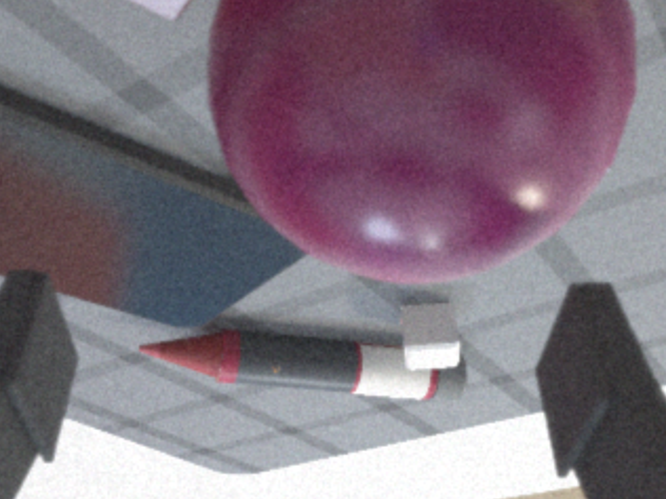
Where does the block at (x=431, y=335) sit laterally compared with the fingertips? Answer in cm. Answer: 4.2 centimetres right
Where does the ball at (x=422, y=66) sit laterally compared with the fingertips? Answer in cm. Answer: 1.3 centimetres right
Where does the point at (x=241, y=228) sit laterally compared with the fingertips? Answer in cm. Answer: 1.7 centimetres left
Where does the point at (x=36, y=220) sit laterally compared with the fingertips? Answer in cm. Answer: 7.1 centimetres left
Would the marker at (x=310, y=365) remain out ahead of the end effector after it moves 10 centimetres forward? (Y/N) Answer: N
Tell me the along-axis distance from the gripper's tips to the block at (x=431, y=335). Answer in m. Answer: 0.079 metres
